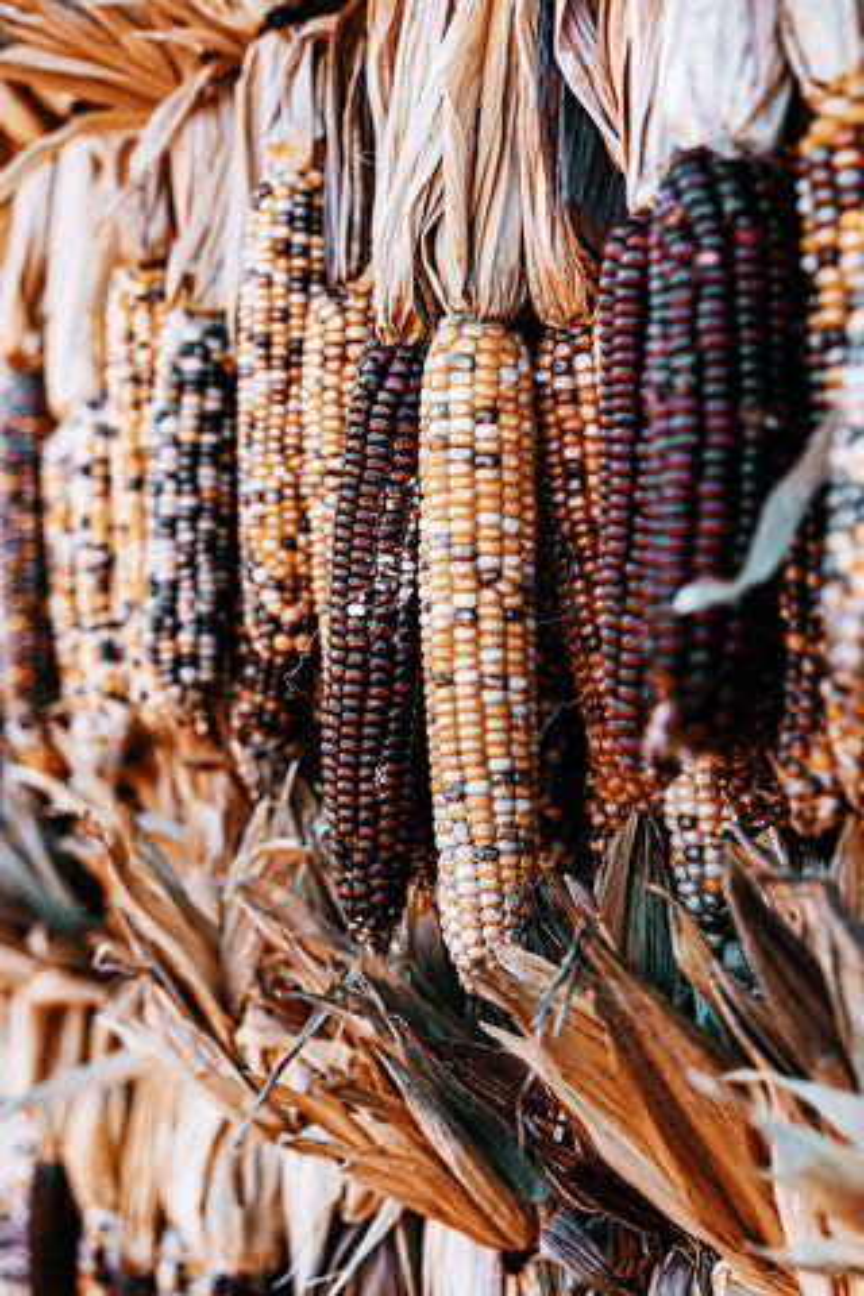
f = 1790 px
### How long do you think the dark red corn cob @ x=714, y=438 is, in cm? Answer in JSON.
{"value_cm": 15.6}

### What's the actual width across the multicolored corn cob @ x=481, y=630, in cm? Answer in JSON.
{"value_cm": 3.4}

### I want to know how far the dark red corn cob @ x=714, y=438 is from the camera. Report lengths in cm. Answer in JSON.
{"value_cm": 47.0}

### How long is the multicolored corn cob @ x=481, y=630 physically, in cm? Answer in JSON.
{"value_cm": 20.0}

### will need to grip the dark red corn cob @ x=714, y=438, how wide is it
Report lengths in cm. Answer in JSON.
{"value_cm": 4.0}

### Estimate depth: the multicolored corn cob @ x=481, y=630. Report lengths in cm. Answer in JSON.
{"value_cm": 55.8}

